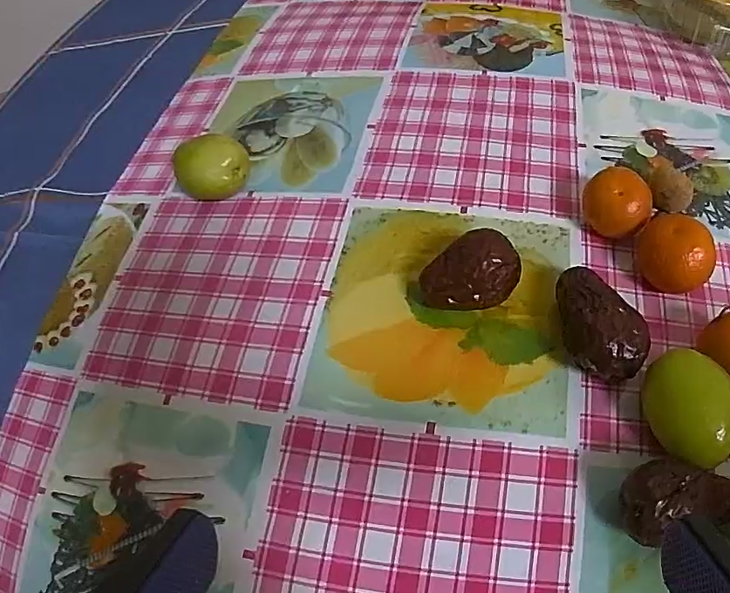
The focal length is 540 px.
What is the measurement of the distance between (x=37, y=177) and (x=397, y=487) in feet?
1.190

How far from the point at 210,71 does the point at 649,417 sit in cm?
38.9

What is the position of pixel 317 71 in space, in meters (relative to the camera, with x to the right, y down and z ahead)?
(-0.037, -0.162, 0.363)

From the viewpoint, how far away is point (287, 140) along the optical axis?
0.325 metres

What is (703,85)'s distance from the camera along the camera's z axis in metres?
0.308

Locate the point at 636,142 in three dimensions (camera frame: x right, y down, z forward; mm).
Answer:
(162, -99, 289)

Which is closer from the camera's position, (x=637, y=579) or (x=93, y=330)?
(x=637, y=579)

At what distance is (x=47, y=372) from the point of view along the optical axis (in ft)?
0.842

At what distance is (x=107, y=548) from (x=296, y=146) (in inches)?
9.63

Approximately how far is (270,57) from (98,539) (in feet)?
1.134

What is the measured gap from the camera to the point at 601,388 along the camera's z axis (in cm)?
20.9

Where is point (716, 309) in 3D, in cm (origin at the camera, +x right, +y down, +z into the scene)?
(17.0, 0.2, 22.1)

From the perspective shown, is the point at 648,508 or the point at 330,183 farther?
the point at 330,183

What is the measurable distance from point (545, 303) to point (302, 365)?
0.373ft

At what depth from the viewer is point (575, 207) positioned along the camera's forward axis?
0.875 feet

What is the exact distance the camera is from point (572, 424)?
202mm

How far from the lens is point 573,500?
184mm

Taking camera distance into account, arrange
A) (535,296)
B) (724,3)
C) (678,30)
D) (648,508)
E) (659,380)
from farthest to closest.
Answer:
1. (678,30)
2. (724,3)
3. (535,296)
4. (659,380)
5. (648,508)

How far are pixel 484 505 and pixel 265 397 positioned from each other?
104mm

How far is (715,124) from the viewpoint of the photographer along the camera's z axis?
0.289m

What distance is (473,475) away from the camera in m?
0.197

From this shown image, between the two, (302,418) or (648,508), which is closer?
(648,508)

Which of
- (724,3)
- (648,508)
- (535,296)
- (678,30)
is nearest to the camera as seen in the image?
(648,508)
